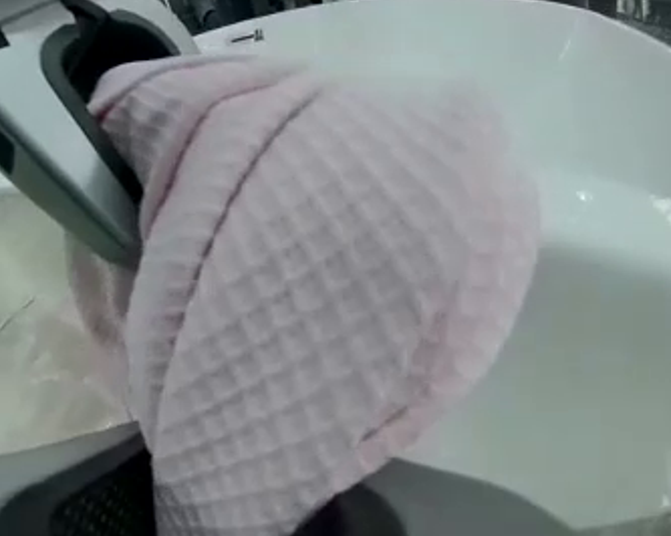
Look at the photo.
**Question:** Tell me the distance between the surface at <71, 172> and the surface at <113, 136>. Give it in millimeters. Roughly is fine.
**Answer:** 23 millimetres.

**Question:** Tell me the distance between the surface at <27, 156> and the surface at <7, 319>. Give it in millimeters. Roughly is fine.
**Answer:** 1365 millimetres.

**Question:** Tell me the distance between the surface at <19, 331> and the surface at <430, 65>. Give it in millimeters. Roughly is fine.
**Answer:** 1483 millimetres.

**Question:** 300 millimetres — is the surface at <430, 65> closer than that to the camera?
**Answer:** No.

**Question:** I wonder if the surface at <7, 319> is further away from the camera than the surface at <71, 172>.
**Answer:** Yes.

